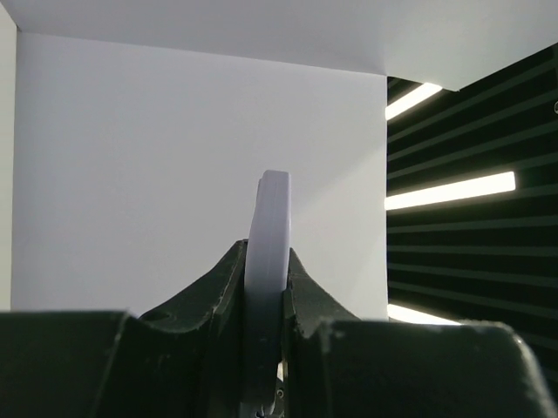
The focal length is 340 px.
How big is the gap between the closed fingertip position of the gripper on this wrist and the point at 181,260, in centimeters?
71.0

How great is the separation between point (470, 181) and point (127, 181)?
83.02 inches

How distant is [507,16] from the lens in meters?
0.742

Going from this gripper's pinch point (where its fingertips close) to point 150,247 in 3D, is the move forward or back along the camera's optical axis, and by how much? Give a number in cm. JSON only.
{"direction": "forward", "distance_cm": 64.4}

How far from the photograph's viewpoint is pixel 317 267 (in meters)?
0.941

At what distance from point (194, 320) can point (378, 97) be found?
3.573 ft

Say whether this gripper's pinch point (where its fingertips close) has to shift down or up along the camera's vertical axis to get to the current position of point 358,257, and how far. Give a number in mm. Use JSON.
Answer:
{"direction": "down", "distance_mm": 111}

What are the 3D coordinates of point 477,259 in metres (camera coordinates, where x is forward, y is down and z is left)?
(2.212, 0.306, -1.303)

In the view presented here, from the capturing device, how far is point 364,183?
1.007m

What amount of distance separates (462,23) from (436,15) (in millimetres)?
77

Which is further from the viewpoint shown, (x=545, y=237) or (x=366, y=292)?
(x=545, y=237)

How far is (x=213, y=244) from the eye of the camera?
0.845 m

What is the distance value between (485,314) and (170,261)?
2194 millimetres

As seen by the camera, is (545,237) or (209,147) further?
(545,237)

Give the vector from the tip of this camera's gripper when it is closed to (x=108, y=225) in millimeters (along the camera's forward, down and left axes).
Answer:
(616, 12, 374)

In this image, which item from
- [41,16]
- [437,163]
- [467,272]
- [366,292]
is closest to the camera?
[41,16]

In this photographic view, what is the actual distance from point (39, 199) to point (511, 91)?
2271 millimetres

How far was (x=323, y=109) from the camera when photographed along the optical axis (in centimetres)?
97.4

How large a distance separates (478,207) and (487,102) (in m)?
0.646

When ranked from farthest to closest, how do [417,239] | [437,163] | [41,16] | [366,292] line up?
[417,239] > [437,163] > [366,292] > [41,16]

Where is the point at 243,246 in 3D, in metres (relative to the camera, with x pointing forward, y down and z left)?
(0.139, 0.013, 0.014)

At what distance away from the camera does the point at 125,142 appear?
792mm

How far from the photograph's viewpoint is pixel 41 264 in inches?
28.11

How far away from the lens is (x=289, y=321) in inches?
2.85

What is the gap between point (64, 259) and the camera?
730mm

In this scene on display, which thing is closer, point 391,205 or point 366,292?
point 366,292

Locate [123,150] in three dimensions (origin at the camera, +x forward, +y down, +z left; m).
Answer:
(0.789, -0.145, 0.356)
